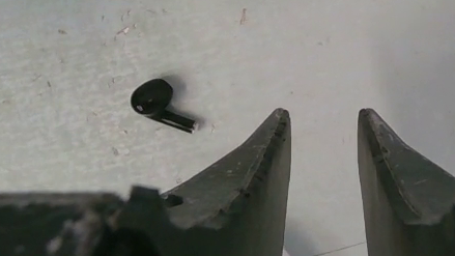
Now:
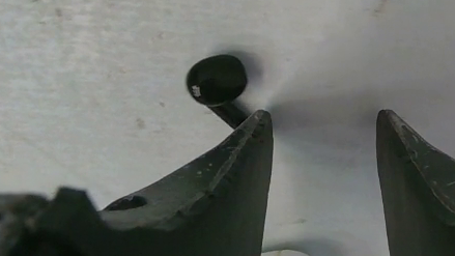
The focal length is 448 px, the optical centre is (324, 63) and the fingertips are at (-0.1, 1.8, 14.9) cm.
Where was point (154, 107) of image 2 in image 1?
[121, 135]
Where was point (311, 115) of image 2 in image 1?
[228, 109]
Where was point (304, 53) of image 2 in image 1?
[206, 64]
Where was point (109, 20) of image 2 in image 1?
[80, 79]
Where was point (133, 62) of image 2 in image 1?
[100, 105]
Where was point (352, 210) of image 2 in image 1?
[307, 192]
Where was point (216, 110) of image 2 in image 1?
[162, 120]
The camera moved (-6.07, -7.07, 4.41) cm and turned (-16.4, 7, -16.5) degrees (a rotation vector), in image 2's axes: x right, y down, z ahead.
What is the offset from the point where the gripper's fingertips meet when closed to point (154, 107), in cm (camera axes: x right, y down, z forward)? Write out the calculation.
Match in image 1: (121, 135)
Lens distortion: small
With the camera's turn undone = (121, 135) rotated by (16.4, -7, 16.5) degrees = (53, -66)
Disparity in y = -66 - 107 = -173 px
Pixels from centre = -66 - 63 = -129 px
Depth = (focal length * move down - pixels from centre * move ahead) / disparity = (448 * (-7.07) - (-129) * 4.41) / (-173) = (-3167.36 - (-568.89)) / (-173) = -2598.47 / (-173) = 15.0 cm
Right of the camera = (x - centre x) * depth / focal length = (154 - 324) * 15.0 / 448 = -5.7 cm
Down from the camera = (y - centre y) * depth / focal length = (107 - 63) * 15.0 / 448 = 1.5 cm
From the fingertips = (right, down, depth) - fingertips = (-5.7, 1.5, 15.0) - (-0.1, 1.8, 14.9) = (-5.6, -0.3, 0.1) cm
Between the fingers? no
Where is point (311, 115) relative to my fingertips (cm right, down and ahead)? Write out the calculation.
Match in image 1: (228, 109)
Lens distortion: small
With the camera's turn undone = (228, 109) rotated by (16.4, -7, 16.5) degrees = (176, -59)
Disparity in y = -59 - 115 = -174 px
Pixels from centre = -59 - 63 = -122 px
Depth = (focal length * move down - pixels from centre * move ahead) / disparity = (448 * (-7.07) - (-122) * 4.41) / (-174) = (-3167.36 - (-538.02)) / (-174) = -2629.34 / (-174) = 15.1 cm
Right of the camera = (x - centre x) * depth / focal length = (311 - 324) * 15.1 / 448 = -0.4 cm
Down from the camera = (y - centre y) * depth / focal length = (115 - 63) * 15.1 / 448 = 1.8 cm
From the fingertips = (right, down, depth) - fingertips = (-0.4, 1.8, 15.1) - (-0.1, 1.8, 14.9) = (-0.3, 0.0, 0.2) cm
Between the fingers? yes
